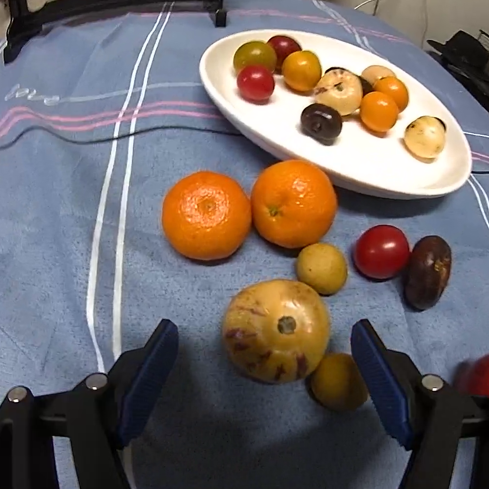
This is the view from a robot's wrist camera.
In real life, the bigger of the red tomato @ (380,255) and the yellow-brown speckled fruit @ (275,323) is the yellow-brown speckled fruit.
toward the white oval plate @ (361,161), the camera-relative depth direction for the yellow-brown speckled fruit @ (275,323): farther
Looking at the image, the white oval plate @ (361,161) is positioned relative to the speckled yellow fruit @ (337,384) in this vertical direction: up.
The yellow-brown speckled fruit @ (275,323) lies, in relation to the white oval plate @ (361,161), on the left side of it in the image.
Since the red tomato @ (380,255) won't move, the yellow-brown speckled fruit @ (275,323) must go to the right in the image to meet it.
